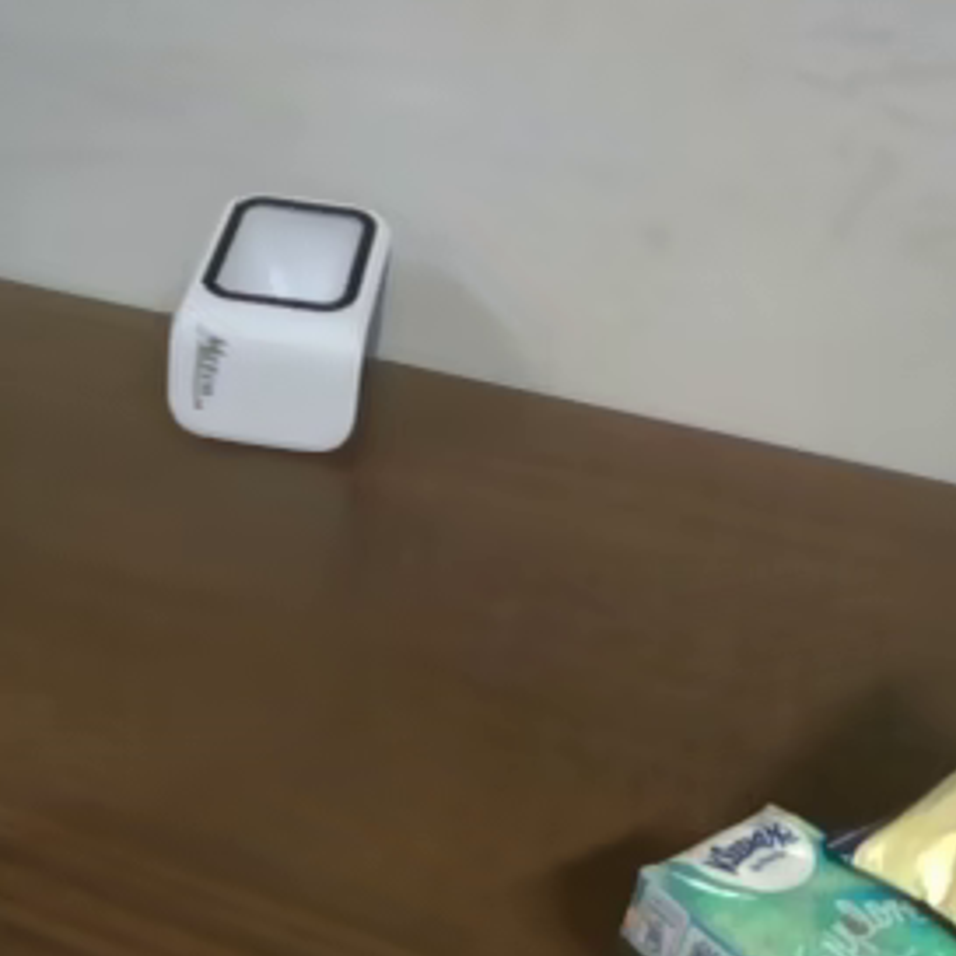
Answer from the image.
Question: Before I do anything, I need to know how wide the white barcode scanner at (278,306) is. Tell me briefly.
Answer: 8.8 cm

